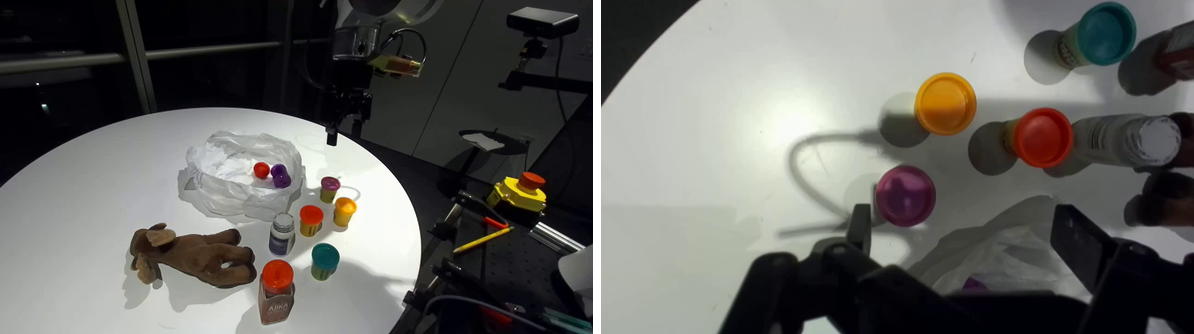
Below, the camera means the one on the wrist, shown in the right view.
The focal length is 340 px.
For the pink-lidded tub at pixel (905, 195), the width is 5 cm.
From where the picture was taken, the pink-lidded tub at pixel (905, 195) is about 28 cm away.
